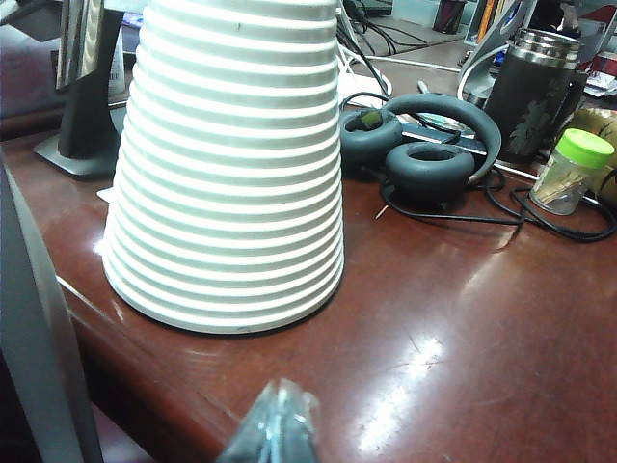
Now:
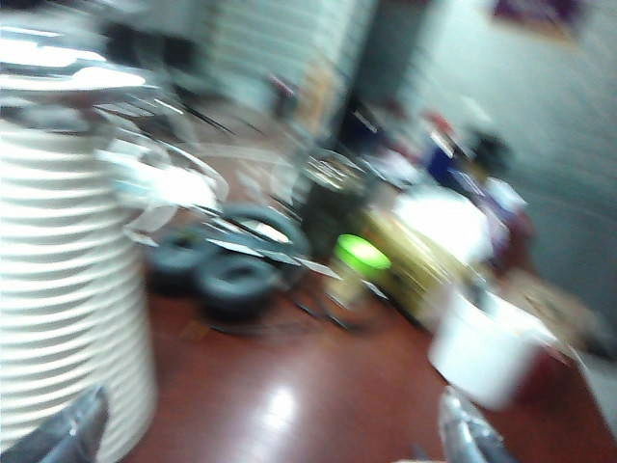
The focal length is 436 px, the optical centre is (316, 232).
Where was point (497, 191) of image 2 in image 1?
out of view
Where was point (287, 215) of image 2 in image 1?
[474, 109]
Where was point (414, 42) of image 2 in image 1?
out of view
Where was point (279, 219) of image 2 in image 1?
[468, 109]
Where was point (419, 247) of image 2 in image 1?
out of view
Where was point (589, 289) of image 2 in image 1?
out of view
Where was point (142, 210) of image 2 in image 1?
hidden
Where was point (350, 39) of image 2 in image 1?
out of view
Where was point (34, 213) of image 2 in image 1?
out of view
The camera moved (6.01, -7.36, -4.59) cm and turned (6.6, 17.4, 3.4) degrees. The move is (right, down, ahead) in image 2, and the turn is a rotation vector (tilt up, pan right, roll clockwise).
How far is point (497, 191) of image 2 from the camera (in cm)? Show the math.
Same point in image 1: out of view, so can't triangulate
Depth by eye ≈ 64.4 cm
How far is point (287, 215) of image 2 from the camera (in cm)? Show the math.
Same point in image 1: (474, 109)
Lens distortion: small
Without the rotation = (474, 109) rotated by (-6.6, -17.4, -3.4) degrees = (328, 163)
Shift in y = 163 − 215 = -52 px
Pixels from centre = 163 − 232 = -69 px
Depth = (focal length × move down − pixels from centre × move ahead) / shift = (436 × (-7.36) − (-69) × (-4.59)) / (-52) = (-3208.96 − 316.71) / (-52) = -3525.67 / (-52) = 67.8 cm
